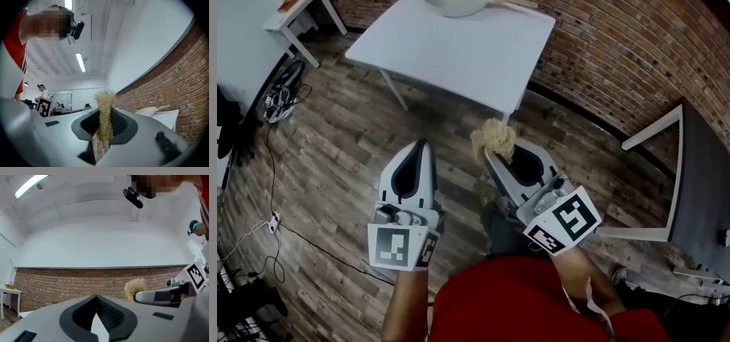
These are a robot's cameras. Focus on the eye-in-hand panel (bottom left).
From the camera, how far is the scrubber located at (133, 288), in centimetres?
13.4

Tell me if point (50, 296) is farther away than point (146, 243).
no

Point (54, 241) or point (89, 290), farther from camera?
point (54, 241)

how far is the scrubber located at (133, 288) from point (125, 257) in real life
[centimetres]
104.7

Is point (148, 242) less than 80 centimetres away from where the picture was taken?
no

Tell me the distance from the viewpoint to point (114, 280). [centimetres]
106.4

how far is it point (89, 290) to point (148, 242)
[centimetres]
160.9

